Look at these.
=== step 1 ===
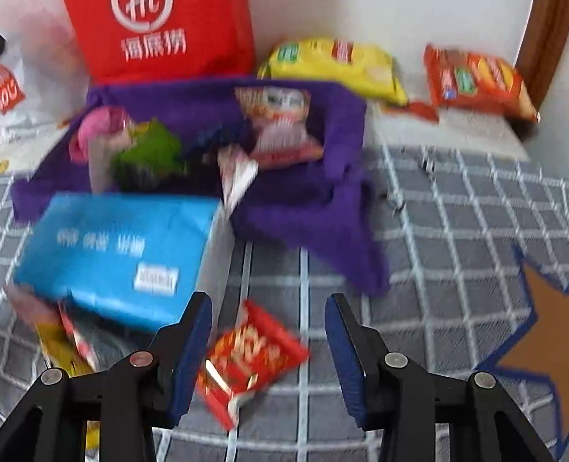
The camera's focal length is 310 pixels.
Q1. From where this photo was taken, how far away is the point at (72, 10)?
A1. 249 millimeters

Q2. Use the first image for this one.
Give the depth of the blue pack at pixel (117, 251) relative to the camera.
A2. 169 millimeters

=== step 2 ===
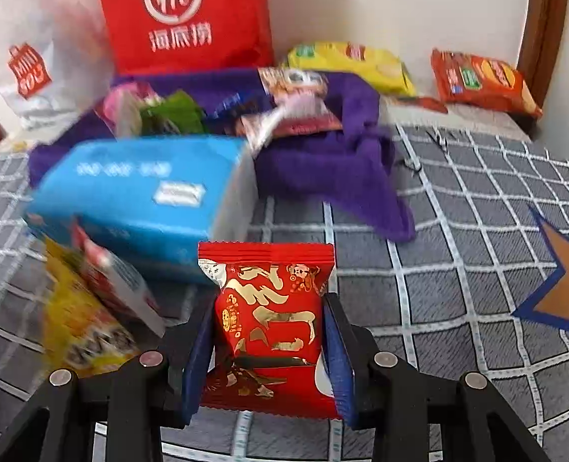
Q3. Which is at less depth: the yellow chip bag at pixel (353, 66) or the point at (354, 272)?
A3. the point at (354, 272)

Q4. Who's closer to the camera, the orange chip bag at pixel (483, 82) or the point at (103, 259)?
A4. the point at (103, 259)

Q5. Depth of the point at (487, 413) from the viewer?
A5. 55 millimeters

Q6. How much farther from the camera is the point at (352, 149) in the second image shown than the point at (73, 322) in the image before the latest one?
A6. 106 millimeters

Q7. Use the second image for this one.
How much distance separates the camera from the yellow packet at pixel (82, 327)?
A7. 125 millimeters

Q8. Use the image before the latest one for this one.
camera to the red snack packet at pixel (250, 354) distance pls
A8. 174 millimeters

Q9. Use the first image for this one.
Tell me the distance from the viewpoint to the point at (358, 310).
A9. 205 millimeters

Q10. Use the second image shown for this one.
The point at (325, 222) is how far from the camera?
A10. 217 millimeters

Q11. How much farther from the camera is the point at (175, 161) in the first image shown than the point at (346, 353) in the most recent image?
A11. 169 millimeters

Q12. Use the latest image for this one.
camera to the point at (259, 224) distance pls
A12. 219 millimeters

